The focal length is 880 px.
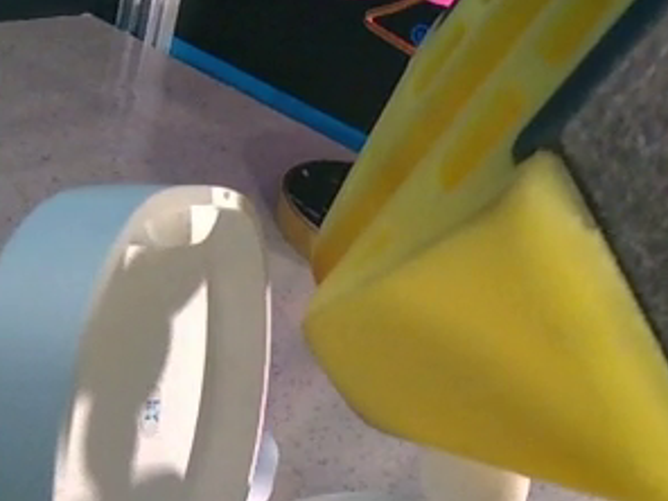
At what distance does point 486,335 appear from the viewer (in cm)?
6.6

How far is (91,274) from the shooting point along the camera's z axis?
2.31 inches

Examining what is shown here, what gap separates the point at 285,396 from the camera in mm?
414

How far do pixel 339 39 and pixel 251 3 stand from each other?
9.3 centimetres

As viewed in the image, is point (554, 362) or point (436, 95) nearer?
point (554, 362)

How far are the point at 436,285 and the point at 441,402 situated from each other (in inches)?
0.57

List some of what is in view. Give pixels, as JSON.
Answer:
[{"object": "lid", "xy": [111, 470]}]

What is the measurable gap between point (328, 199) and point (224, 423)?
473 mm

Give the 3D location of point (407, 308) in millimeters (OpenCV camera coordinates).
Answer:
(6, 5, 70)

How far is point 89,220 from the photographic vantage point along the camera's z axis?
0.064 m

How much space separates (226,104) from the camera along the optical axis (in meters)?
0.722

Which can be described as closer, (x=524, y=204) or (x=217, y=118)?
(x=524, y=204)

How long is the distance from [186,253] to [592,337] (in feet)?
0.136

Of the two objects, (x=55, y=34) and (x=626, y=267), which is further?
(x=55, y=34)

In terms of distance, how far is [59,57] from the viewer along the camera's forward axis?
69.5 cm

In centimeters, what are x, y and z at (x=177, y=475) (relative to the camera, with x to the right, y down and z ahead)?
(-1.7, 2.4, 9.3)

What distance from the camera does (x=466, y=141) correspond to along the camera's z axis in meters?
0.070

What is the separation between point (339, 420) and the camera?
16.10 inches
